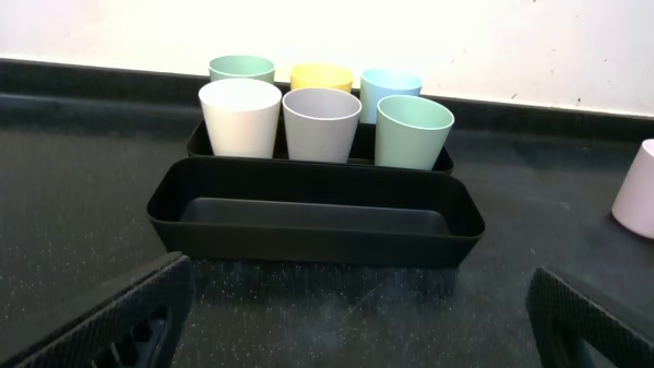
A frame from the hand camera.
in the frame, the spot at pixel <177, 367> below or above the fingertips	below
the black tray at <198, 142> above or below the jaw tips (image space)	above
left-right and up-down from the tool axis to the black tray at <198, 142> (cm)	left 15.7; down 5.4
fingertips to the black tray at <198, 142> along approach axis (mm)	243
